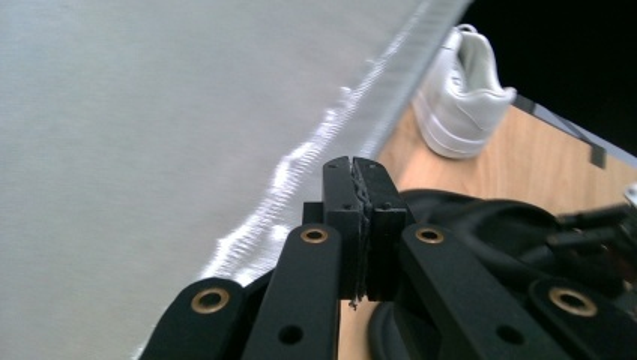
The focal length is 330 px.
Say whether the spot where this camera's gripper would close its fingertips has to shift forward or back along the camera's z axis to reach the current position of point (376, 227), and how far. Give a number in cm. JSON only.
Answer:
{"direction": "back", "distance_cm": 2.7}

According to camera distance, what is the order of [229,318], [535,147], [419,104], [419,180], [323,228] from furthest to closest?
[535,147]
[419,104]
[419,180]
[323,228]
[229,318]

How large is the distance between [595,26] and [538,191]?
50.8cm

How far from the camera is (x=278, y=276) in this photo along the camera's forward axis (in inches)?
2.52

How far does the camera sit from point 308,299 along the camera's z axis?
0.058 m

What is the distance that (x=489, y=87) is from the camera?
39.2 cm

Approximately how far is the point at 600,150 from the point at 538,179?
0.499ft

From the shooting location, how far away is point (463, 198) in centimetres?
36.4

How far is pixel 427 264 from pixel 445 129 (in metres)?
0.362

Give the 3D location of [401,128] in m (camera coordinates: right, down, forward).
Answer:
(0.112, -0.070, 0.439)

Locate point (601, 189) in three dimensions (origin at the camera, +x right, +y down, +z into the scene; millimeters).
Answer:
(396, 13, 452)

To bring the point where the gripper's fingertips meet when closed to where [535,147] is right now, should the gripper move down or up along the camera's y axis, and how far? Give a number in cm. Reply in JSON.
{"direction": "up", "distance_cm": 4.9}

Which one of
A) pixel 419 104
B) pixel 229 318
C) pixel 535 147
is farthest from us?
pixel 535 147

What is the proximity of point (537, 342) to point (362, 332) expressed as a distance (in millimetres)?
274

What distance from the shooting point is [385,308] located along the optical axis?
30.3cm

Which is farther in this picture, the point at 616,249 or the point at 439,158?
the point at 439,158

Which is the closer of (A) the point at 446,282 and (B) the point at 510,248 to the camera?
(A) the point at 446,282

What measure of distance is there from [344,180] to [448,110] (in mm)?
323

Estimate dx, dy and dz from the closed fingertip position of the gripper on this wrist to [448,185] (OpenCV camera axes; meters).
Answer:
(0.151, 0.004, 0.292)

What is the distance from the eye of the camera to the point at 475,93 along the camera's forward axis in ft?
1.163

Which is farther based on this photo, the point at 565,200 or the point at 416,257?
the point at 565,200

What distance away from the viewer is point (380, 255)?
3.42 inches

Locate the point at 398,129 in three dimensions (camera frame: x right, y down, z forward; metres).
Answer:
(0.107, -0.068, 0.437)

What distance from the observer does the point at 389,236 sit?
8.5 cm

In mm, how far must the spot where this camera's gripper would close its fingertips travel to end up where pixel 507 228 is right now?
272

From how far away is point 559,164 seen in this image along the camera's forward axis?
463 mm

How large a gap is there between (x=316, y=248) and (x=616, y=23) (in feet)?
2.953
